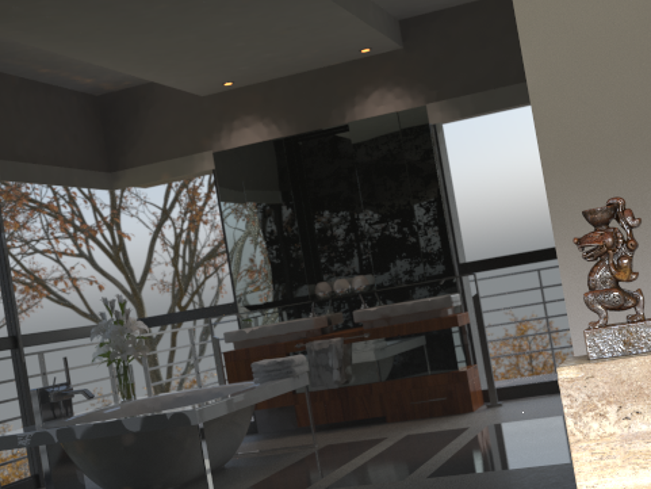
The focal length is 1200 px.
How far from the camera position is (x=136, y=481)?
5.13 metres

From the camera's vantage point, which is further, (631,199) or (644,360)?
(631,199)

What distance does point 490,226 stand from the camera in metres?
4.68

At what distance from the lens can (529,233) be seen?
464cm

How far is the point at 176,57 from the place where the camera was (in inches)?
200

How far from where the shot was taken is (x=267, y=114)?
4.95 metres

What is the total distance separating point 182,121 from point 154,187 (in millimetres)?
305

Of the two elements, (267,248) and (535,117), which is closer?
(535,117)

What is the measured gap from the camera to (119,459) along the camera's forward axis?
515cm

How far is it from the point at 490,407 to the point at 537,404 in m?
0.18

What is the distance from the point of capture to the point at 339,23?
4861 mm

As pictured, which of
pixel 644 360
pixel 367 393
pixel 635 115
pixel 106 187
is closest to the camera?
pixel 644 360

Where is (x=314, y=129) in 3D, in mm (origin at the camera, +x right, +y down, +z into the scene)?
(-46, -465, 4892)

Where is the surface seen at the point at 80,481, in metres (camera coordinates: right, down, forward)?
(-1.08, 1.04, 5.21)

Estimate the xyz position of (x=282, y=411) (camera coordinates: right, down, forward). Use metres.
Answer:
(-0.18, 0.69, 4.93)

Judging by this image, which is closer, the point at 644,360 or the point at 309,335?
the point at 644,360

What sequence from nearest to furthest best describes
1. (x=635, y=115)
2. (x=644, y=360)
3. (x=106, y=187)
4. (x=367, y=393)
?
(x=644, y=360) < (x=635, y=115) < (x=367, y=393) < (x=106, y=187)

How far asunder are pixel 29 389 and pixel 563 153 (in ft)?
8.27

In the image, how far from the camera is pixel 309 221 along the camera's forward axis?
16.1ft

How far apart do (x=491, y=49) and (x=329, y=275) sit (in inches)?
42.8

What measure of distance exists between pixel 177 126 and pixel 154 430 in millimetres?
1299

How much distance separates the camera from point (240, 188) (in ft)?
16.4

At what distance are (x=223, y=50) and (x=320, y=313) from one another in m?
1.16
